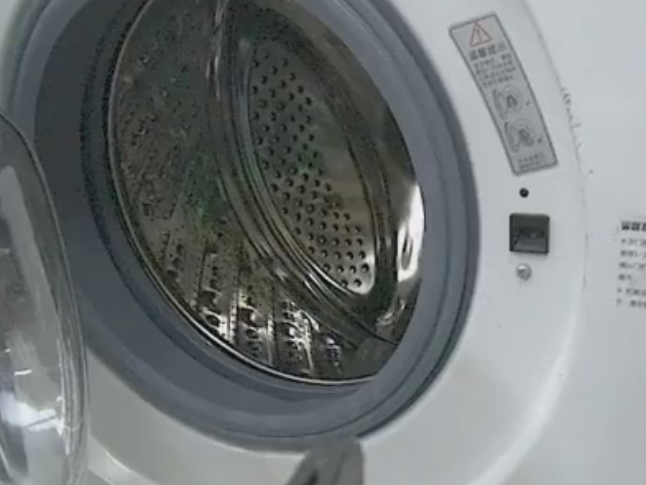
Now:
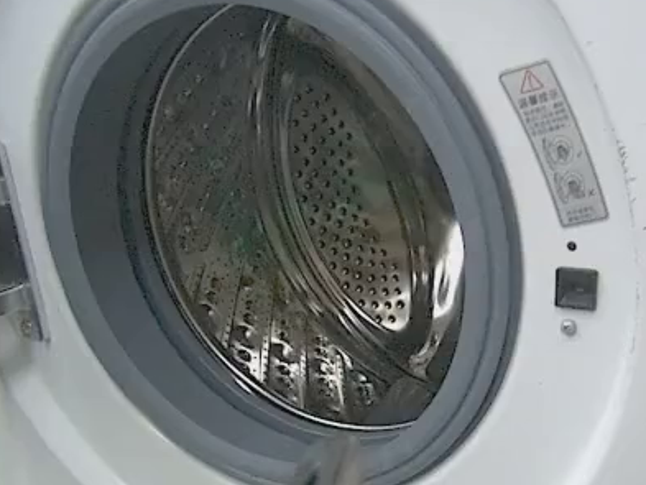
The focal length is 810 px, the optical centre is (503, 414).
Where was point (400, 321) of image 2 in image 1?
[365, 284]
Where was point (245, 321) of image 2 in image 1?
[212, 287]
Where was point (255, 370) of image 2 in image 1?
[224, 334]
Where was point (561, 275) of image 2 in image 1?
[514, 221]
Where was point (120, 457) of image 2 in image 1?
[96, 418]
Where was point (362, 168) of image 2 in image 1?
[322, 133]
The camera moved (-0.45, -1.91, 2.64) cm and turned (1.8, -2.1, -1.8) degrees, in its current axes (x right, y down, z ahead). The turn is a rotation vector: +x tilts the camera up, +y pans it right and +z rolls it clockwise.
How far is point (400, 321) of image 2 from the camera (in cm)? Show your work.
Match in image 1: (365, 284)
Lens distortion: small
Corrected for the turn = (365, 284) rotated by (-1.8, 2.1, 1.8) degrees = (400, 307)
Parallax in y = 307 - 321 = -14 px
Pixels from centre = 307 - 414 = -107 px
Depth = (focal length × move down - pixels from centre × move ahead) / parallax = (810 × (-1.91) - (-107) × 2.64) / (-14) = (-1547.1 - (-282.48)) / (-14) = -1264.62 / (-14) = 90.3 cm
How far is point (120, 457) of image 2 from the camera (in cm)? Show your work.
Match in image 1: (96, 418)
Lens distortion: small
Corrected for the turn = (96, 418) rotated by (-1.8, 2.1, 1.8) degrees = (132, 431)
Parallax in y = 431 - 457 = -26 px
Pixels from centre = 431 - 414 = 17 px
Depth = (focal length × move down - pixels from centre × move ahead) / parallax = (810 × (-1.91) - 17 × 2.64) / (-26) = (-1547.1 - 44.88) / (-26) = -1591.98 / (-26) = 61.2 cm
